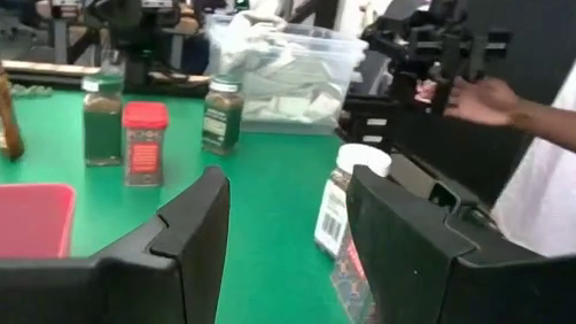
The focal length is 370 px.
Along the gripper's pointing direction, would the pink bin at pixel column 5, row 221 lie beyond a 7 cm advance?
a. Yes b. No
a. Yes
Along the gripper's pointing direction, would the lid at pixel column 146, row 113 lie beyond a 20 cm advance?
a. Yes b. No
a. Yes
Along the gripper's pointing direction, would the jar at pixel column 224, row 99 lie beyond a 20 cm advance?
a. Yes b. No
a. Yes
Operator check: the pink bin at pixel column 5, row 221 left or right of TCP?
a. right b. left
b. left
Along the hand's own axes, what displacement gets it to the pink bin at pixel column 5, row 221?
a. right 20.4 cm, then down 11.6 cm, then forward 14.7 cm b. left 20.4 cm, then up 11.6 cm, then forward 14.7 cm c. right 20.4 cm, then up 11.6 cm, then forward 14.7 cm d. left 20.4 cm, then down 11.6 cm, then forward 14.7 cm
d. left 20.4 cm, then down 11.6 cm, then forward 14.7 cm
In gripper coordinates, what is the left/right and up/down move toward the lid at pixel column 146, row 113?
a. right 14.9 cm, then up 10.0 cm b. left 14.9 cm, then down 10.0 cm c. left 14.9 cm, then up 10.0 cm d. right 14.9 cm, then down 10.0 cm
b. left 14.9 cm, then down 10.0 cm
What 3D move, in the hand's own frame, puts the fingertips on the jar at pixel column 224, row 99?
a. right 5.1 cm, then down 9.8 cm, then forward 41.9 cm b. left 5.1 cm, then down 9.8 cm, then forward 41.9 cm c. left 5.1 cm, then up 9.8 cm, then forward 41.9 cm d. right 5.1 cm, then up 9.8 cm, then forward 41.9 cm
b. left 5.1 cm, then down 9.8 cm, then forward 41.9 cm
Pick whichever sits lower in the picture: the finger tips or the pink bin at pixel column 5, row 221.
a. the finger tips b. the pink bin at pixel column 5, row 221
b. the pink bin at pixel column 5, row 221
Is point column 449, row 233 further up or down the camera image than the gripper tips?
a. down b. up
a. down
